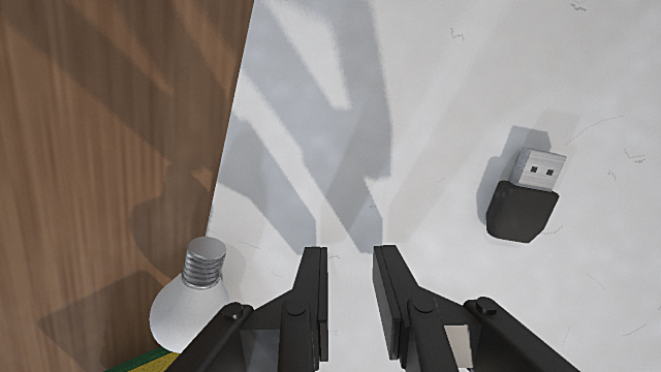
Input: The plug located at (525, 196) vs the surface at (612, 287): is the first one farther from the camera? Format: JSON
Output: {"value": false}
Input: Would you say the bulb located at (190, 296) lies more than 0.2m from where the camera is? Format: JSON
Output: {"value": false}
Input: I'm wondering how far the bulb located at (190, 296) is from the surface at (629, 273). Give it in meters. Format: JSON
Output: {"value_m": 0.158}
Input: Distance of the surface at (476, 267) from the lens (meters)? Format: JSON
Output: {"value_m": 0.112}
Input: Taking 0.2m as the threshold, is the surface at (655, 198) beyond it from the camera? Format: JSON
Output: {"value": false}
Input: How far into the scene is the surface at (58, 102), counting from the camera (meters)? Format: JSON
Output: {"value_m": 0.094}
